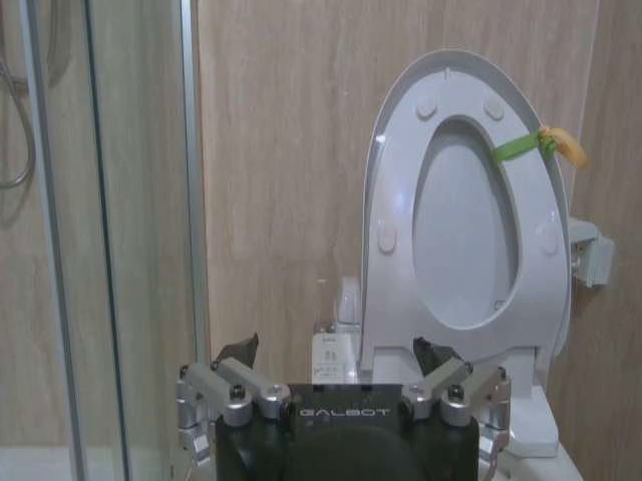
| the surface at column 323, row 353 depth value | 691 mm |
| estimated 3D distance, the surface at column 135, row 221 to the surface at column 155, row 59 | 285 mm |
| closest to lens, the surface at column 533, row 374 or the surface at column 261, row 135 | the surface at column 533, row 374 |
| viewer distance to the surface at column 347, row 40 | 857 mm |
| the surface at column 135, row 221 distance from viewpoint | 658 mm |
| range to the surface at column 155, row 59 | 723 mm |
